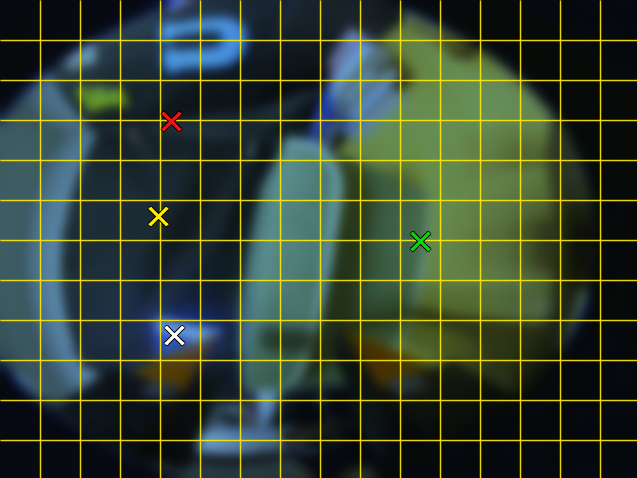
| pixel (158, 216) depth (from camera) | 32.3 inches |
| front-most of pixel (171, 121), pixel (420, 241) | pixel (420, 241) |
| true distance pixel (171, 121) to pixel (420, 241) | 49.0 inches |
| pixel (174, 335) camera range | 28.7 inches |
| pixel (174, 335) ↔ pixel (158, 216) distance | 25.7 inches |
